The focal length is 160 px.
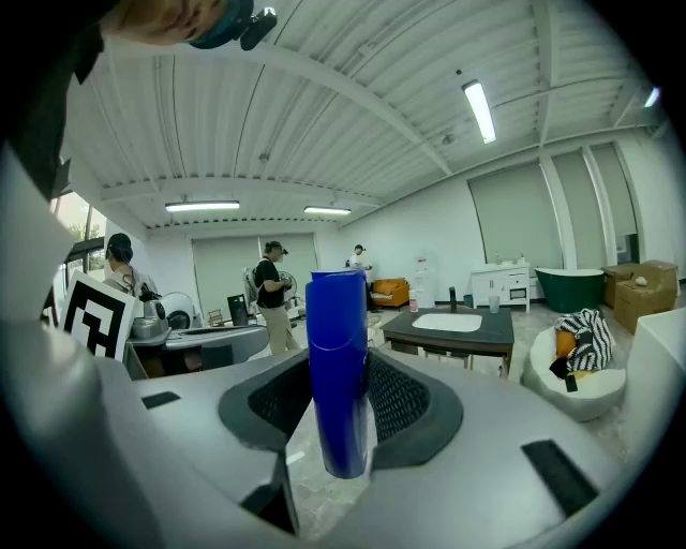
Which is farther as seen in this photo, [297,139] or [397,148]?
[397,148]

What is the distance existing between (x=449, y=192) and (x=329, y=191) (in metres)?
2.483

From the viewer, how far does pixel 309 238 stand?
496.3 cm

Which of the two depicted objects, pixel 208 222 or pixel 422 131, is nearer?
pixel 422 131

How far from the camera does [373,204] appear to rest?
12.464 feet

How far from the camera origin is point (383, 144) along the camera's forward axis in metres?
1.915

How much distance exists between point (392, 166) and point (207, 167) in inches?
114.75

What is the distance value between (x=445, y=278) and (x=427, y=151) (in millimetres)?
2486

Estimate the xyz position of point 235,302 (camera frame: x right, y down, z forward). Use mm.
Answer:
(-2344, 674, 3074)

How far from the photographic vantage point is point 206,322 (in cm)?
296.9

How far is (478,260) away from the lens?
102.53 inches

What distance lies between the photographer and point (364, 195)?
3.620m

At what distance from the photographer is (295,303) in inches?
171.69

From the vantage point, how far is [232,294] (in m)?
3.582

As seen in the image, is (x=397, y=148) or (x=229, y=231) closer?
(x=397, y=148)

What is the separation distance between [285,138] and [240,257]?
322.5cm

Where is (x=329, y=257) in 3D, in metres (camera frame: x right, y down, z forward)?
(-0.465, -0.448, 5.183)

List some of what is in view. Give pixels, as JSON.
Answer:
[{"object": "upright blue bottle", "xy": [338, 366]}]
